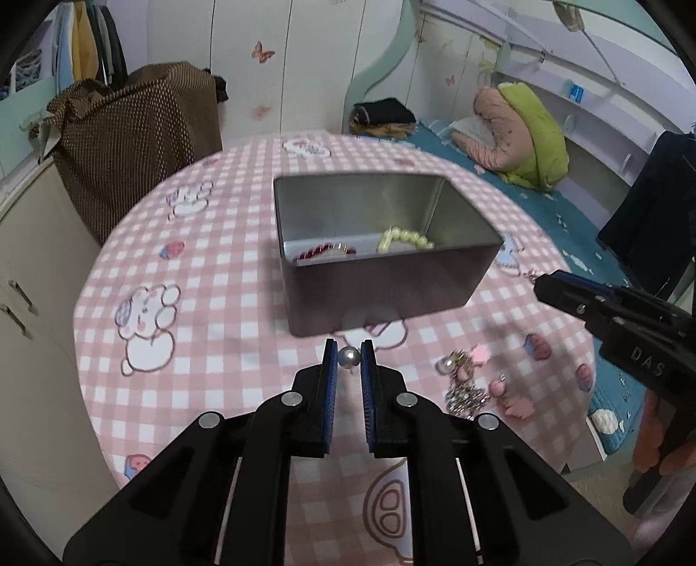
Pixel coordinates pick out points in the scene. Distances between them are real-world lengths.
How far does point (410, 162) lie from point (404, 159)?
1.3 cm

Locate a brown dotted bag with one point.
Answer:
(130, 139)

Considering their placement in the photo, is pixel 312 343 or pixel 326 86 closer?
pixel 312 343

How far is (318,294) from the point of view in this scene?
14.1 cm

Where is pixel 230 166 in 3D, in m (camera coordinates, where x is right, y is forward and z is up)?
(-0.167, 0.328, 0.161)

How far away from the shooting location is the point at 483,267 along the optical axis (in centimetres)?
16.9

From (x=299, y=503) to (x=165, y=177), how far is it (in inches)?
31.39

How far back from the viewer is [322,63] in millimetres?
1090

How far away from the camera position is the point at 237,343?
0.527 feet

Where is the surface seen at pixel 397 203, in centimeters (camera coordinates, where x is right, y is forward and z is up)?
(4.3, 22.4, 6.7)

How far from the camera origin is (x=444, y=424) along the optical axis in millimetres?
65

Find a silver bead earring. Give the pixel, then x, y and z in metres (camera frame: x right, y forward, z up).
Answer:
(349, 357), at (0.000, 0.127, -0.037)

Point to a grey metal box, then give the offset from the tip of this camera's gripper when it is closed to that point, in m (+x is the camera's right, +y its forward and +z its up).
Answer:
[391,278], offset (0.024, 0.017, 0.036)

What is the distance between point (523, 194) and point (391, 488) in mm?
1419

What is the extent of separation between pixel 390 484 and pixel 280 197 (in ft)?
0.663

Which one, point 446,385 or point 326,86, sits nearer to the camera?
point 446,385

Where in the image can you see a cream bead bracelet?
(402, 239)

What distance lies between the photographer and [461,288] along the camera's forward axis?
17.9 centimetres

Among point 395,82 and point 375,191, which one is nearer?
point 375,191

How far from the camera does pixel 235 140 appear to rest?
4.009ft

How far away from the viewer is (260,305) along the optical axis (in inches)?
7.20
